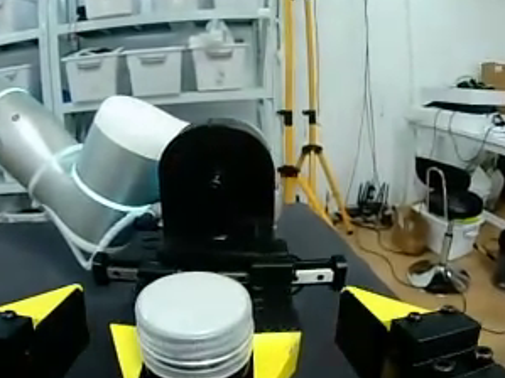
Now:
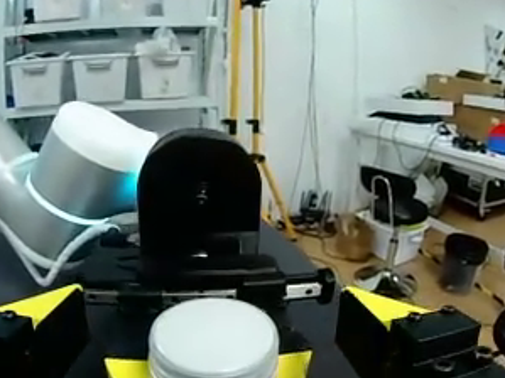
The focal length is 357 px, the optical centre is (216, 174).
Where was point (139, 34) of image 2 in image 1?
[192, 27]
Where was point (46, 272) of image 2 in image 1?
[89, 256]
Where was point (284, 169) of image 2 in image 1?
[342, 160]
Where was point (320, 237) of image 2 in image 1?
[376, 229]
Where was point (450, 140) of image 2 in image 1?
[504, 131]
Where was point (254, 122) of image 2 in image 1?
[310, 113]
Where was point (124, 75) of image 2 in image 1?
[178, 68]
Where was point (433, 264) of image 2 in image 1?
[487, 260]
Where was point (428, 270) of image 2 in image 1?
[482, 266]
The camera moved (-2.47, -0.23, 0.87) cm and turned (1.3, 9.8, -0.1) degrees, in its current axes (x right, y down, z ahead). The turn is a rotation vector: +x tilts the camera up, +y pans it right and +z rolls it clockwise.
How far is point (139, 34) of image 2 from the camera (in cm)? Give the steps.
In image 1: (192, 27)
Lens distortion: too large to triangulate
Depth by eye ≈ 183.2 cm
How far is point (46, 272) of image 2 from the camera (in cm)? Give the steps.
In image 1: (89, 256)
Lens distortion: too large to triangulate
Depth by eye ≈ 32.8 cm
